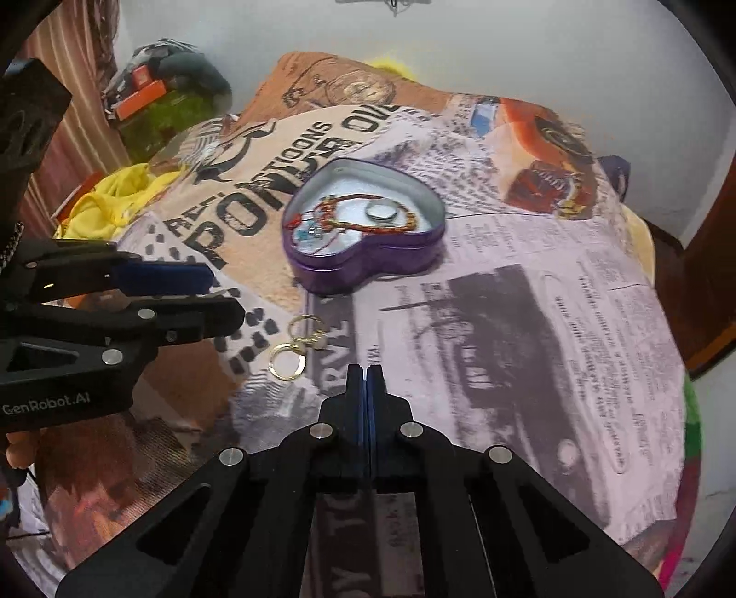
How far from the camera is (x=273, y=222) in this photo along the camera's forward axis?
202 mm

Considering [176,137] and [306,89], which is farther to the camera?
[176,137]

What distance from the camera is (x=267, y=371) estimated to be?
5.45 inches

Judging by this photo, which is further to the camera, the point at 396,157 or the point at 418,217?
the point at 396,157

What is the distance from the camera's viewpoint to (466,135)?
0.379 metres

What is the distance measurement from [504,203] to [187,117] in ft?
5.539

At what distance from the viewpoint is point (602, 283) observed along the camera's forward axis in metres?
0.153

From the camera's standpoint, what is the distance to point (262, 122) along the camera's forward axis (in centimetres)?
42.4

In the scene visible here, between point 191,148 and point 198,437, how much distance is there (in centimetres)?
105.7

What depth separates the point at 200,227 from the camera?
181 millimetres

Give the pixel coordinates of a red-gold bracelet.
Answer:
(330, 215)

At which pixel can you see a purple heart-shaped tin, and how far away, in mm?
(363, 267), 164 mm

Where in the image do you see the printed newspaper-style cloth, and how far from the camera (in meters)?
(529, 299), 0.152 meters

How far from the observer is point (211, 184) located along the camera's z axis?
217 mm

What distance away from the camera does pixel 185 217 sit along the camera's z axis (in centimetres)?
18.5

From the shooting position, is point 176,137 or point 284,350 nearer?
point 284,350

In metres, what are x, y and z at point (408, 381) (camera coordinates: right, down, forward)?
(0.023, 0.036, 0.129)

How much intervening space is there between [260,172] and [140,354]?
0.221 metres

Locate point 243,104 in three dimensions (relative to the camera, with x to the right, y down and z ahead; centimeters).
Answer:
(-67.6, -117.1, 126.0)

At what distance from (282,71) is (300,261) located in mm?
609
